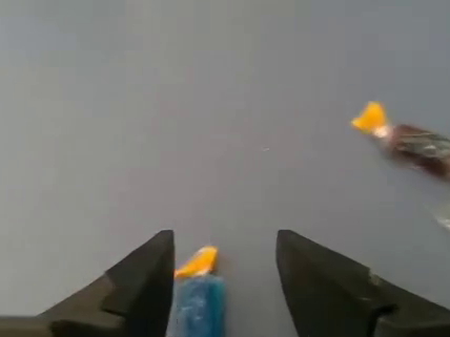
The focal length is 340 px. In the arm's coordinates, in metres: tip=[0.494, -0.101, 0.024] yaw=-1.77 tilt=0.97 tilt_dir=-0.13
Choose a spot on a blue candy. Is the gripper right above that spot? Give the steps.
Blue candy: at (199, 311)
Where the gripper would land: (228, 275)
Error right in the picture ≈ -0.010 m
Error up in the picture ≈ -0.014 m
Picture right, in the arm's axes = (cos(yaw), sin(yaw)) = (cos(-1.77), sin(-1.77)) = (-0.198, -0.980)
Picture up, in the arm's axes = (-sin(yaw), cos(yaw)) = (0.980, -0.198)
Move = error right · picture right + error up · picture up = -0.010 · (-0.198, -0.980) + (-0.014) · (0.980, -0.198) = (-0.012, 0.013) m
New position = tip + move = (0.494, -0.101) + (-0.012, 0.013) = (0.482, -0.088) m
Length of the move = √((-0.012)² + 0.013²) = 0.018 m
Lined up (within 0.02 m)? 0.018 < 0.02, so yes
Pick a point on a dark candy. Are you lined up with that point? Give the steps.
Dark candy: at (423, 144)
Where the gripper would land: (228, 275)
Error right in the picture ≈ 0.085 m
Error up in the picture ≈ 0.053 m
Picture right, in the arm's axes = (cos(yaw), sin(yaw)) = (cos(-1.77), sin(-1.77)) = (-0.198, -0.980)
Picture up, in the arm's axes = (-sin(yaw), cos(yaw)) = (0.980, -0.198)
Move = error right · picture right + error up · picture up = 0.085 · (-0.198, -0.980) + 0.053 · (0.980, -0.198) = (0.035, -0.094) m
New position = tip + move = (0.494, -0.101) + (0.035, -0.094) = (0.529, -0.195) m
Length of the move = √(0.035² + (-0.094)²) = 0.100 m
Lined up (within 0.02 m)? 0.100 ≥ 0.02, so no
